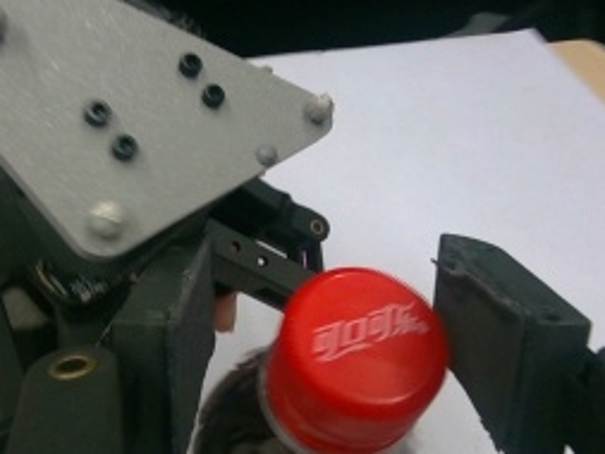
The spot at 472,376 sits 85mm from the camera.
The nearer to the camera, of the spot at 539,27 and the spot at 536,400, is the spot at 536,400.
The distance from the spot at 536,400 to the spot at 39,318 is 116mm.
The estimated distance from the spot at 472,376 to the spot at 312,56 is 466mm.
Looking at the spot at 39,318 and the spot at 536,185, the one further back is the spot at 536,185.
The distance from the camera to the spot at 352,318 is 101mm.
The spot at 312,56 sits 510mm from the camera.
